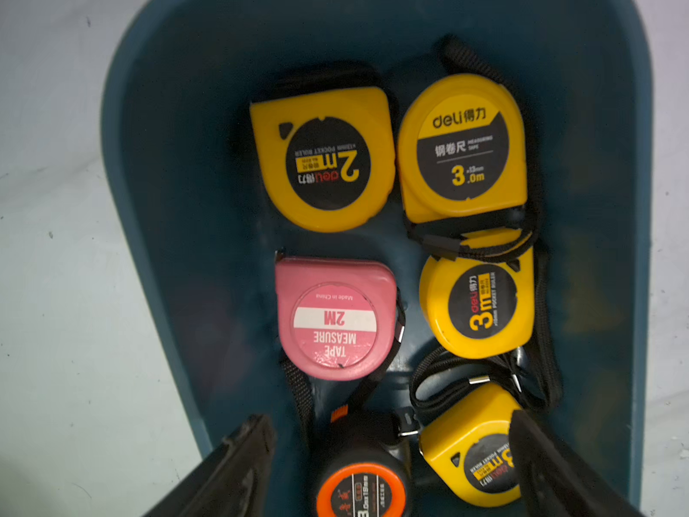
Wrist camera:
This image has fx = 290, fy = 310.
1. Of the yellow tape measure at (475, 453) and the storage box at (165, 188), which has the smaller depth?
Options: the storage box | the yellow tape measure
the storage box
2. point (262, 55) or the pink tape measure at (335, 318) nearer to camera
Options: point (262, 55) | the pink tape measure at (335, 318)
point (262, 55)
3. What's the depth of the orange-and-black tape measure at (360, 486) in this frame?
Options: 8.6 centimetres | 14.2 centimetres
14.2 centimetres
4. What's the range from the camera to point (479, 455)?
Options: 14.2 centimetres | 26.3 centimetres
14.2 centimetres
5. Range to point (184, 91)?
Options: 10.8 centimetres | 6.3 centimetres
10.8 centimetres
